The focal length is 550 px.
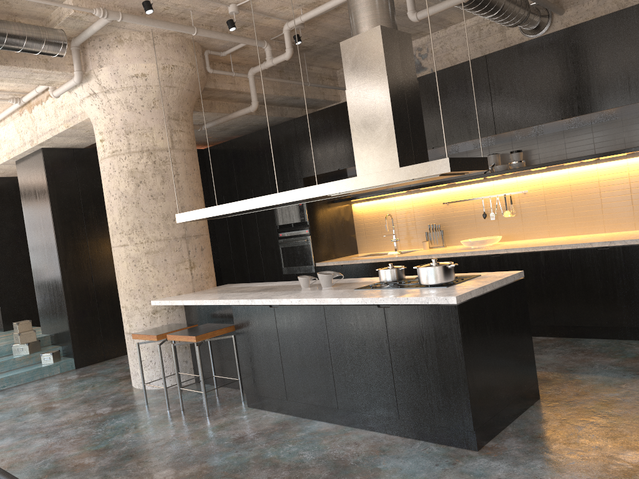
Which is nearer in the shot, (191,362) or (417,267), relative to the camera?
(417,267)

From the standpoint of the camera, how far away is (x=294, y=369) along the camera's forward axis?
4.33m

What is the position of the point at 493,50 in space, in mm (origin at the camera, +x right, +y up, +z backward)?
(2149, 2333, -6818)

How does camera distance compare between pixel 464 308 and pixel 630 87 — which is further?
pixel 630 87

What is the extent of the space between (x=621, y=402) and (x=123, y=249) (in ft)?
15.6

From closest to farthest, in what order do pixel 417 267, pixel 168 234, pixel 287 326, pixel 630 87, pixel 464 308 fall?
pixel 464 308 → pixel 417 267 → pixel 287 326 → pixel 630 87 → pixel 168 234

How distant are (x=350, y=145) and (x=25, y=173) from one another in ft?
15.3

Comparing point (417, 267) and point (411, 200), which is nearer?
point (417, 267)

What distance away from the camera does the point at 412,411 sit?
11.8 feet

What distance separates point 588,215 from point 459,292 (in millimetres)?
3659

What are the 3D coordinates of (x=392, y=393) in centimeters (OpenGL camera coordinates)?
(49, -103, -370)

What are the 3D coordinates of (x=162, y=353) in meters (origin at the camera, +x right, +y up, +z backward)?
(-1.65, -1.20, -5.83)

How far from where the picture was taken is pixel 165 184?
19.2 ft

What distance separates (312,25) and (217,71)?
1.24 metres

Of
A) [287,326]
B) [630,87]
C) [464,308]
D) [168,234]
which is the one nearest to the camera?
[464,308]

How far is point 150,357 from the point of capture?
5847 mm

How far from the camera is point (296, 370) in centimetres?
431

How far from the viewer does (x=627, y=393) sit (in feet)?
12.8

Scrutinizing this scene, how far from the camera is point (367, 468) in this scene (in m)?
3.31

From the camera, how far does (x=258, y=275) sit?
28.7 ft

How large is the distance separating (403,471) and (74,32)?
16.1 feet

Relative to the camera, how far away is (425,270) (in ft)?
12.5

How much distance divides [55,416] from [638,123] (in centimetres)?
663
